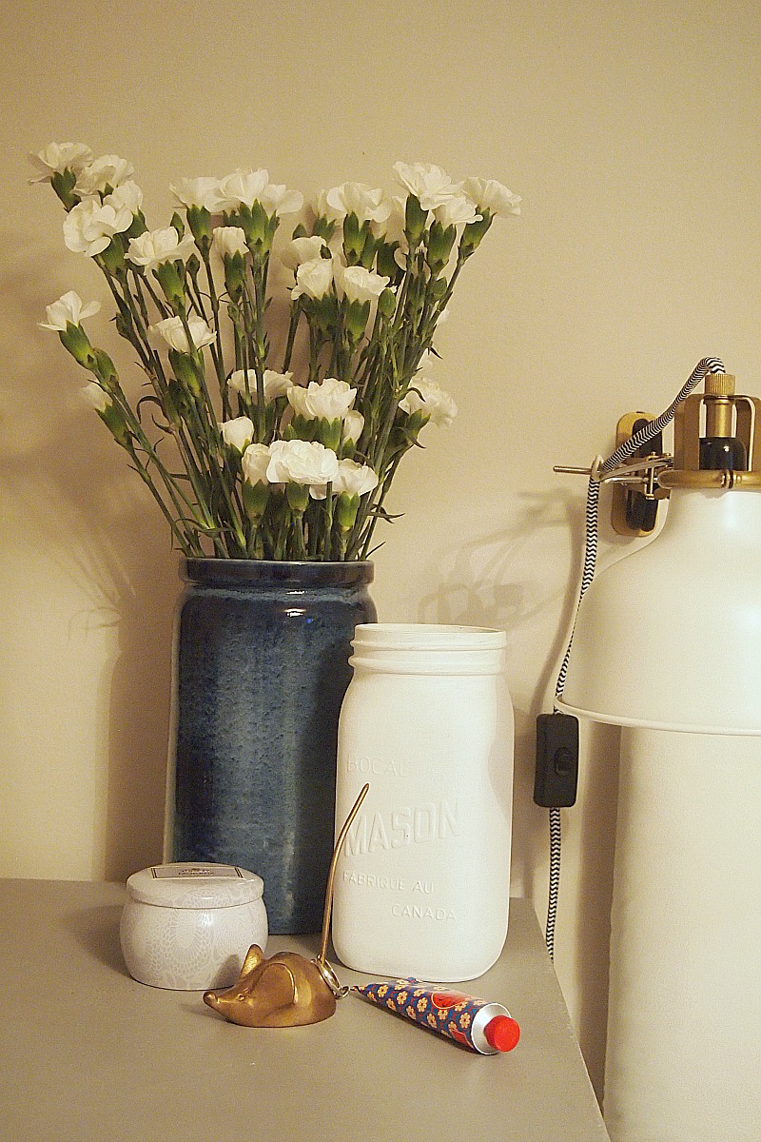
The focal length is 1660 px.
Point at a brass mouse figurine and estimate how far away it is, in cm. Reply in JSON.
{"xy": [285, 974], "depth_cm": 77.2}
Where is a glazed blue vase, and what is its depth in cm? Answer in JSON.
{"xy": [263, 719], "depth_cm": 88.4}
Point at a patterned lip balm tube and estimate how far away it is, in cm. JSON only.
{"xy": [447, 1013], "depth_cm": 76.2}
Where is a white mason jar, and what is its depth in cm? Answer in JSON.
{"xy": [425, 801], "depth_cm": 82.5}
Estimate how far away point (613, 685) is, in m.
0.728
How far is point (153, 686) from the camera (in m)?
1.035
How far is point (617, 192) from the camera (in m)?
1.019
